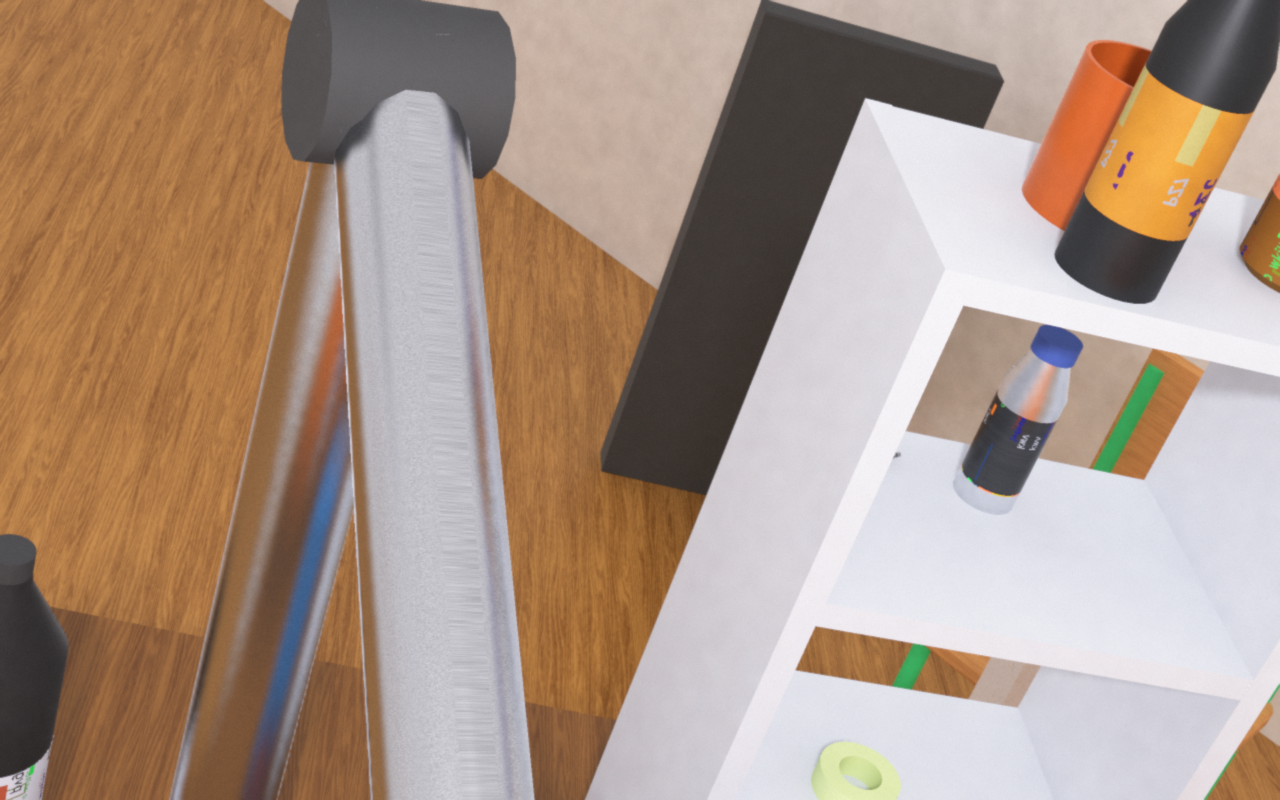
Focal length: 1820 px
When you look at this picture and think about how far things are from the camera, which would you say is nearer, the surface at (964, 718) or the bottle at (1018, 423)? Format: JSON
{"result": "bottle at (1018, 423)"}
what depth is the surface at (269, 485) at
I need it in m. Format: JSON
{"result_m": 0.97}
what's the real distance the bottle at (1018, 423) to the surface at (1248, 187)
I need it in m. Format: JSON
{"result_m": 2.31}
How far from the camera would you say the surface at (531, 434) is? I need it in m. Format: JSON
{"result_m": 3.59}
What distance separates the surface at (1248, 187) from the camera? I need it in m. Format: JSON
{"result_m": 3.27}
